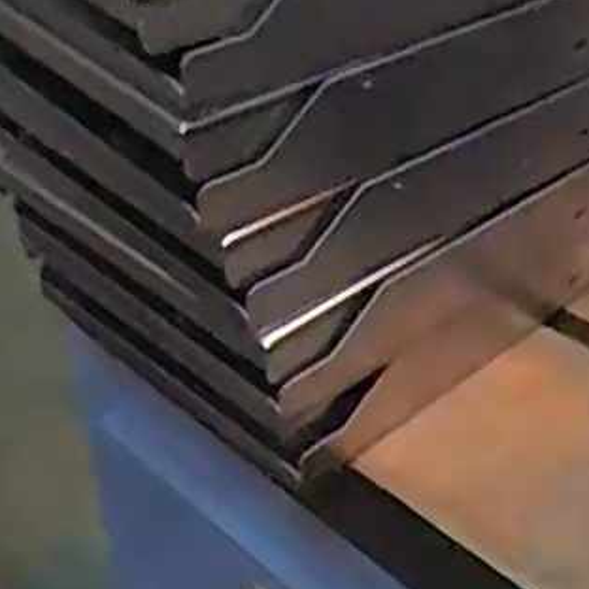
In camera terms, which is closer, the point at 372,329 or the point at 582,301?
the point at 372,329

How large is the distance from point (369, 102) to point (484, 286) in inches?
5.46

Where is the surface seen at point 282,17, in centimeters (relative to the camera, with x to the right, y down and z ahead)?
(-0.4, -9.4, 36.9)

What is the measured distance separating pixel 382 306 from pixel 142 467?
0.857 ft

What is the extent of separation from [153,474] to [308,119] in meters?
0.327

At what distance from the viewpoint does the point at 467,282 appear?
0.495 m

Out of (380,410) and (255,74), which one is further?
(380,410)

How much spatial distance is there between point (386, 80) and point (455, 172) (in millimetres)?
63

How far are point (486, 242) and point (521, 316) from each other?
0.252 feet

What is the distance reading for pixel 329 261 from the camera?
0.425 metres

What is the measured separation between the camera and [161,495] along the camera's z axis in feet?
2.137

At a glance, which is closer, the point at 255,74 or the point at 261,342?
the point at 255,74

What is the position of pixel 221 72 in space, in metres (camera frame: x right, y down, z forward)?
(-0.024, -0.074, 0.365)

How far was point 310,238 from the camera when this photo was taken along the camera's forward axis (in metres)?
0.416

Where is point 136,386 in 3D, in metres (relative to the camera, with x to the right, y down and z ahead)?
(-0.094, 0.055, 0.653)

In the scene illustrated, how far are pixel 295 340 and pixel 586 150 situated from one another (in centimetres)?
18.4

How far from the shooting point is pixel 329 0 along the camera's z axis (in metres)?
0.375

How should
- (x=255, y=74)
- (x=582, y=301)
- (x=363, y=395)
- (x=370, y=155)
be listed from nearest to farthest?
(x=255, y=74) → (x=370, y=155) → (x=363, y=395) → (x=582, y=301)

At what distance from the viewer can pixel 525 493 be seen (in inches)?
17.50

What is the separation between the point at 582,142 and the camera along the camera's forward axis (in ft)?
1.661

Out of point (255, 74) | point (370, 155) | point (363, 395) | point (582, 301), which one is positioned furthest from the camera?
point (582, 301)

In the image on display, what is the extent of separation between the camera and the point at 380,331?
18.03 inches

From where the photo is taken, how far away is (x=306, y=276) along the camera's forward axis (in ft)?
1.382
